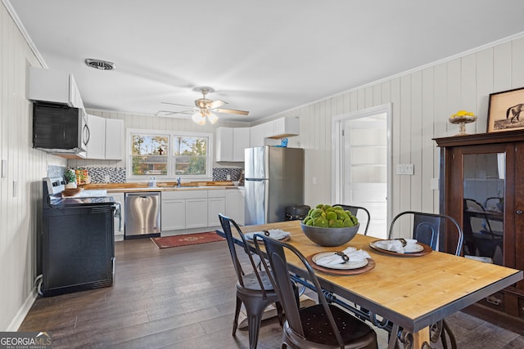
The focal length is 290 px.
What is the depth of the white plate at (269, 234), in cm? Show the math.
Edge pixels: (244, 234), (290, 235)
Actual span ≈ 31.5 cm
Span in the image = √((290 - 244)² + (235 - 234)²) = 46 px
Depth = focal length × actual span / span in the image = 290 × 31.5 / 46 = 198.6 cm
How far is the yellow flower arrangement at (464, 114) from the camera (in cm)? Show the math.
Edge pixels: (450, 116), (475, 115)
Actual span ≈ 21.7 cm
Span in the image = √((475 - 450)² + (116 - 115)²) = 25 px
Depth = focal length × actual span / span in the image = 290 × 21.7 / 25 = 251.7 cm
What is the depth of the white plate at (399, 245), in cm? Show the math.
Edge pixels: (371, 246), (421, 245)
Actual span ≈ 29.3 cm
Span in the image = √((421 - 371)² + (246 - 245)²) = 50 px
Depth = focal length × actual span / span in the image = 290 × 29.3 / 50 = 169.9 cm
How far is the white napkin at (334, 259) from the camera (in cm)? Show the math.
Edge pixels: (312, 259), (370, 256)
Actual span ≈ 28.9 cm
Span in the image = √((370 - 312)² + (259 - 256)²) = 58 px
Depth = focal length × actual span / span in the image = 290 × 28.9 / 58 = 144.5 cm
